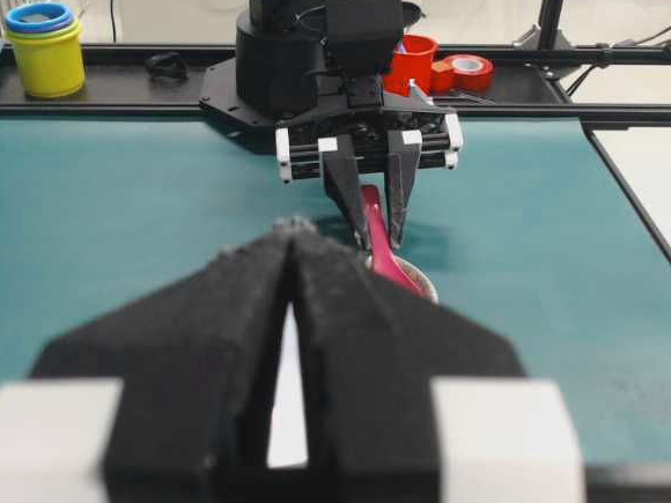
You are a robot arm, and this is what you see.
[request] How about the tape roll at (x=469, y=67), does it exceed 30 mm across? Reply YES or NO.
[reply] YES
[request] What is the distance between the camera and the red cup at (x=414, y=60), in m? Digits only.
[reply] 0.81
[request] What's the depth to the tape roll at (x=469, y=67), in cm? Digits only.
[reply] 87
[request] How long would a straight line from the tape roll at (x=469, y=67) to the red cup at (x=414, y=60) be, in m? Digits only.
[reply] 0.10
